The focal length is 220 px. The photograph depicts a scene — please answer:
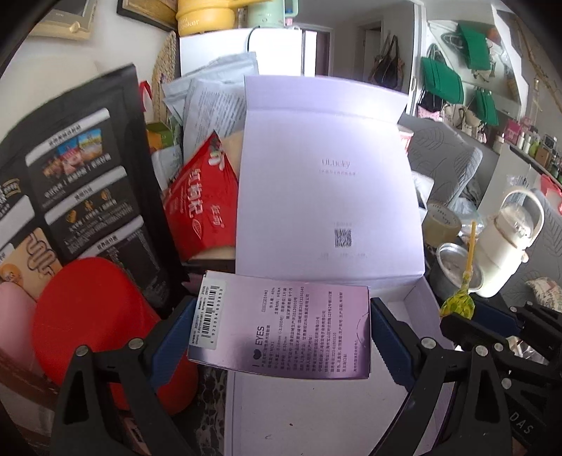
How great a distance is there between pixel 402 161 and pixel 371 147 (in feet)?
0.157

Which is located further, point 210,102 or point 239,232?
point 210,102

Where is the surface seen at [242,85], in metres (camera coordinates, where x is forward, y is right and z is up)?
(0.284, -0.062, 0.247)

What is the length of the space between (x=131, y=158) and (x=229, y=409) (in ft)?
0.711

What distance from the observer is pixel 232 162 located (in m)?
0.250

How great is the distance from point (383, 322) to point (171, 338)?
9.5 cm

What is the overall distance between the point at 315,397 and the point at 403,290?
166 millimetres

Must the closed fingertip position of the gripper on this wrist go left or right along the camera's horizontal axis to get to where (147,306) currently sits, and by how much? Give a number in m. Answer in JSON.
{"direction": "left", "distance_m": 0.093}

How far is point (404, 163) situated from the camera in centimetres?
24.6

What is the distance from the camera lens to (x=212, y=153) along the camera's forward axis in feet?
0.810

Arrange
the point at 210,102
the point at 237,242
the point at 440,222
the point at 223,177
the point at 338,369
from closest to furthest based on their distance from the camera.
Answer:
the point at 338,369, the point at 237,242, the point at 223,177, the point at 210,102, the point at 440,222

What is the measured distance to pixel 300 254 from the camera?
0.720 feet

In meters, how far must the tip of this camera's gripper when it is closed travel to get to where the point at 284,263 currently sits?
0.087

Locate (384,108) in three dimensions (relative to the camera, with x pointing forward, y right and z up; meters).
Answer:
(0.240, 0.147, 0.182)

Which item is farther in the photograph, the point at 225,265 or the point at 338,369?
the point at 225,265

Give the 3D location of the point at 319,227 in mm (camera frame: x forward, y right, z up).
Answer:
(224, 41, 10)

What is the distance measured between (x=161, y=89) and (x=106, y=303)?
419 mm

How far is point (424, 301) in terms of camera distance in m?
0.211

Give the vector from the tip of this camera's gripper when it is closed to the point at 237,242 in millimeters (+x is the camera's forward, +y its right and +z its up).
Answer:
(88, -43, 29)

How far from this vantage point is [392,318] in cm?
8.6

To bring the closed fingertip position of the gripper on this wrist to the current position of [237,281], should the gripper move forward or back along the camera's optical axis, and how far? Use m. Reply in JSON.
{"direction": "back", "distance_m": 0.021}

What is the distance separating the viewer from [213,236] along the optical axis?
21.9 centimetres

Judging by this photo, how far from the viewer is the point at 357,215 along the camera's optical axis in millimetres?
228

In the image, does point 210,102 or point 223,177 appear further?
point 210,102

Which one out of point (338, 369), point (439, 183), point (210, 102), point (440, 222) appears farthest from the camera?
point (439, 183)

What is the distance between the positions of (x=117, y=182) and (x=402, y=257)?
0.979 feet

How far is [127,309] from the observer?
9.6 cm
